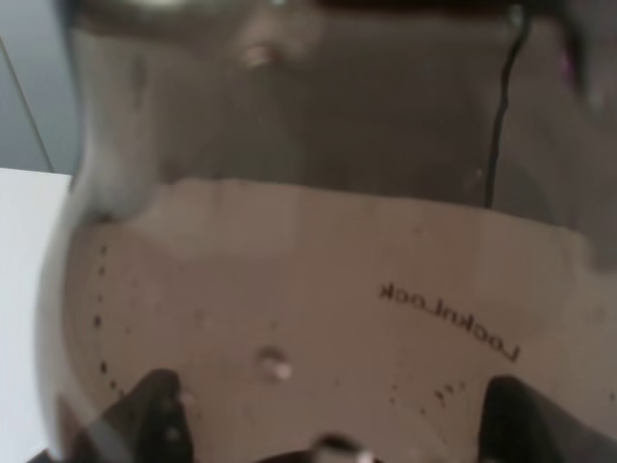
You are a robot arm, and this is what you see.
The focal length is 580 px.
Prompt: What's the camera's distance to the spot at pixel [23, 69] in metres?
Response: 0.464 m.

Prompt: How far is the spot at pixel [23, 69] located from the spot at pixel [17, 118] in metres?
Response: 0.051 m.

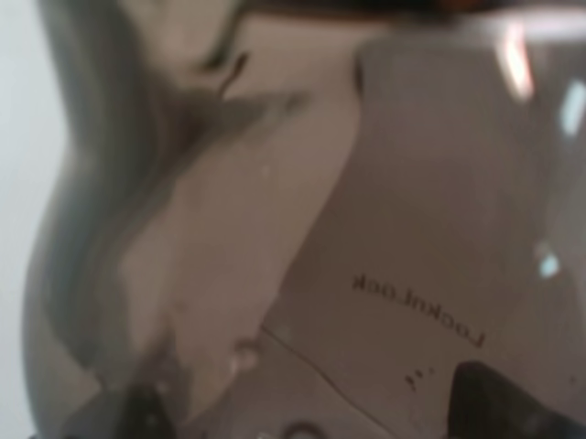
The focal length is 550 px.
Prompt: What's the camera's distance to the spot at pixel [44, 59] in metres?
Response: 0.223 m.

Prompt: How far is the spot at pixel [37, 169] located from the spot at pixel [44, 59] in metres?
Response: 0.054 m.

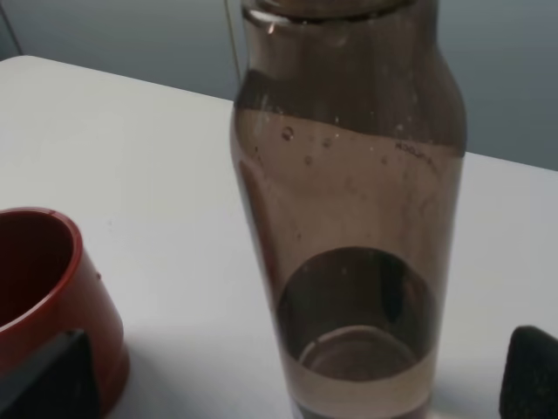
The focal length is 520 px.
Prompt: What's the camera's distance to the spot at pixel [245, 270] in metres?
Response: 0.326 m.

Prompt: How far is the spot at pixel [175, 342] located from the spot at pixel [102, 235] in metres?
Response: 0.118 m.

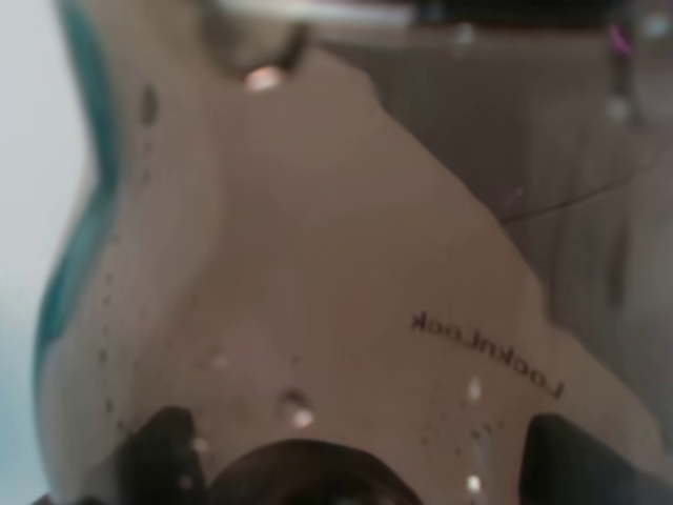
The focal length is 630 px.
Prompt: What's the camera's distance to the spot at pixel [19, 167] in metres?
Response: 0.285 m.

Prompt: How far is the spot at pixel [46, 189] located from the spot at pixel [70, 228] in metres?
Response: 0.021 m.

